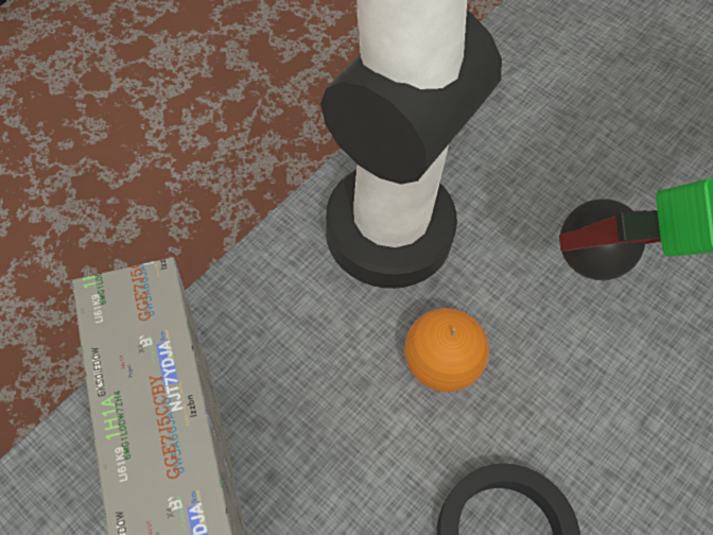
What's the range from the camera to point (184, 480)? -> Approximately 0.414 metres
Where along the depth axis is point (164, 99), counting from the camera? -> Approximately 1.992 metres
Depth check: which is nearer the camera, point (409, 196) or point (89, 22)? -> Point (409, 196)
For the log: distance between point (89, 22) and point (315, 97)? -> Approximately 0.640 metres
Tell me how far it is between point (184, 480) and point (370, 378). -> Approximately 0.282 metres
